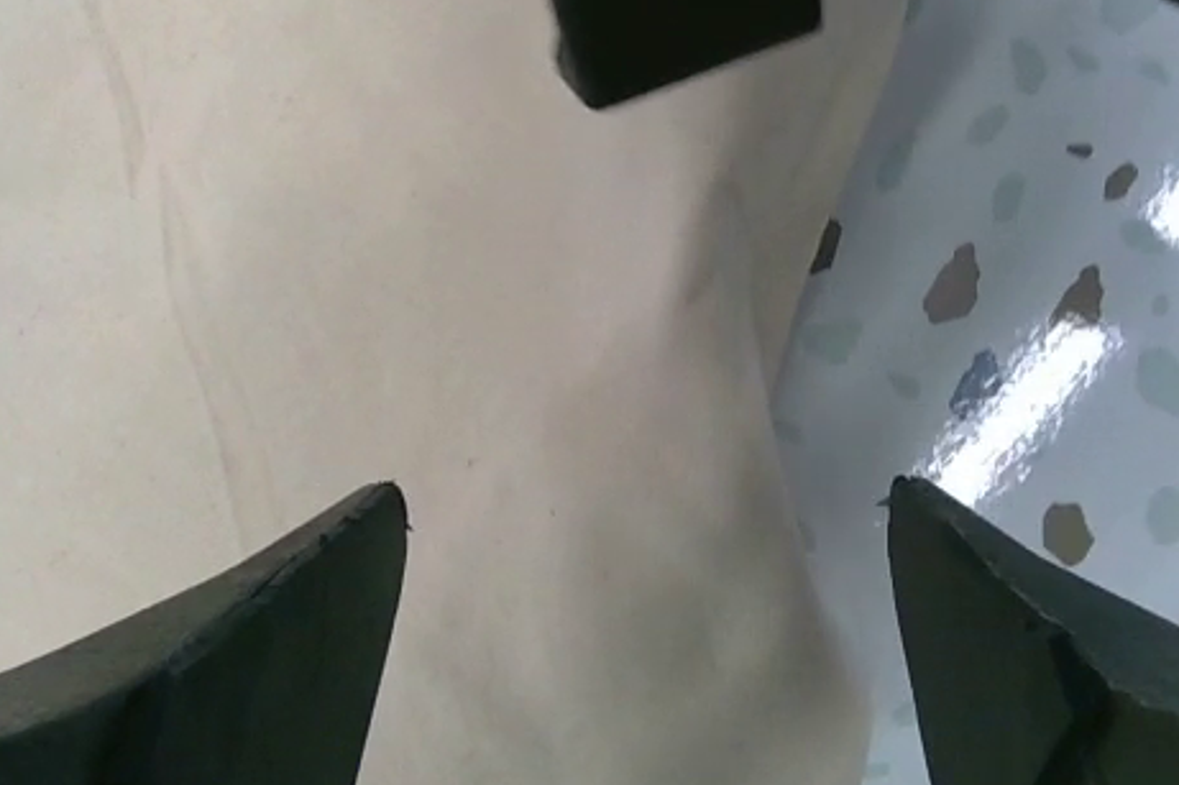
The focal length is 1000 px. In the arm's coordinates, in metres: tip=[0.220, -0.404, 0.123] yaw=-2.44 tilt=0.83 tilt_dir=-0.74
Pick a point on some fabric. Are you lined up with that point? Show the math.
Fabric: at (292, 239)
Going straight down, the gripper lands at: (682, 459)
Offset right in the image: about -0.076 m
Offset up in the image: about 0.040 m
Image right, in the arm's axes = (cos(yaw), sin(yaw)) = (cos(-2.44), sin(-2.44)) = (-0.764, -0.645)
Image up, in the arm's axes = (-sin(yaw), cos(yaw)) = (0.645, -0.764)
Move = offset right * image right + offset up * image up = -0.076 * (-0.764, -0.645) + 0.040 * (0.645, -0.764) = (0.084, 0.018) m
Target = tip + move = (0.220, -0.404) + (0.084, 0.018) = (0.304, -0.386) m
Distance to move = sqrt(0.084^2 + 0.018^2) = 0.086 m
Lined up (within 0.02 m)? 0.086 >= 0.02, so no
